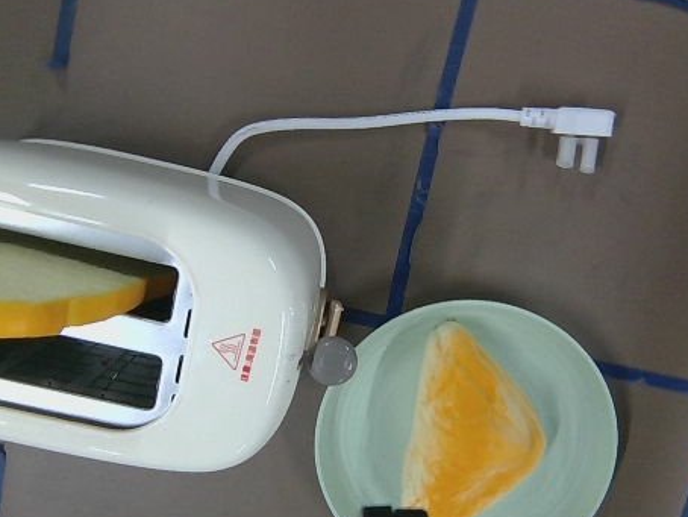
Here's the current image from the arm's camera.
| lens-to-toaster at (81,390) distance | 33.0cm |
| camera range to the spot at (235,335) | 31.0cm |
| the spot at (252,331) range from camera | 30.9cm |
